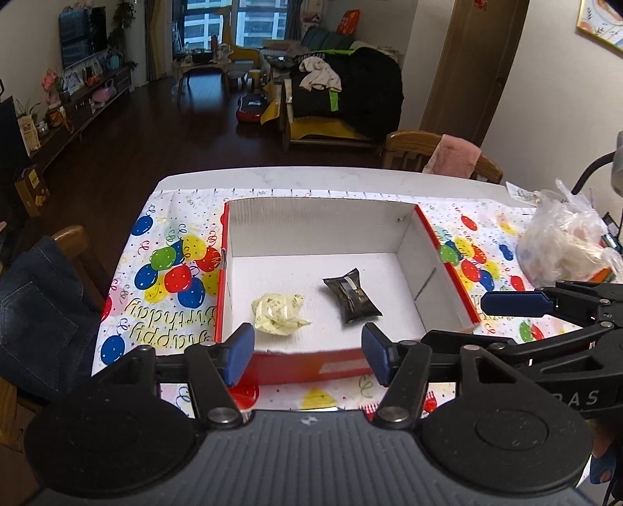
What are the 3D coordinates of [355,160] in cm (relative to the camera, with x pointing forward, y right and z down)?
(208.6, 35.2, -74.4)

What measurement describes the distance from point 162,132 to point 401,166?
7.436 feet

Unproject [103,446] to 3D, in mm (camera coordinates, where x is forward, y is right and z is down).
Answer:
(39, -42, 39)

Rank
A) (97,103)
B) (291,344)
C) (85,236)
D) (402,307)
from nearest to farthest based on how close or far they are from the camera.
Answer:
(291,344)
(402,307)
(85,236)
(97,103)

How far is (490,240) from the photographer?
1.818 feet

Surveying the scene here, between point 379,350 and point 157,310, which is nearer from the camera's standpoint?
point 379,350

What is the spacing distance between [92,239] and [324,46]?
3.04m

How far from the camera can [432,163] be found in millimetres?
908

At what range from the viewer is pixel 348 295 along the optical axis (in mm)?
387

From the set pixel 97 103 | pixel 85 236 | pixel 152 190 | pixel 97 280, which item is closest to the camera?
pixel 85 236

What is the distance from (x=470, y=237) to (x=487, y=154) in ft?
3.02

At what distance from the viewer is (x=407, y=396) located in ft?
0.22

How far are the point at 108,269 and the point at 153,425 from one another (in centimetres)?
153.5

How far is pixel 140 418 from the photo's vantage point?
0.05 m

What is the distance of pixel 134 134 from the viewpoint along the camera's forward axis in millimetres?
2196

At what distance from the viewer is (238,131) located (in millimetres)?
2296

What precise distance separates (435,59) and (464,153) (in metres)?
1.49

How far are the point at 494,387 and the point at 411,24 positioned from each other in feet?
7.61

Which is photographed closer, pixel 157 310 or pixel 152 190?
pixel 157 310

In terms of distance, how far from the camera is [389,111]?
1.83 metres

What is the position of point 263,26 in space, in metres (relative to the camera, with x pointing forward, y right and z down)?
(3.522, -0.717, -3.717)

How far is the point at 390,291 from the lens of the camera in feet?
1.43

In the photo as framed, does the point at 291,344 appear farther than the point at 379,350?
Yes
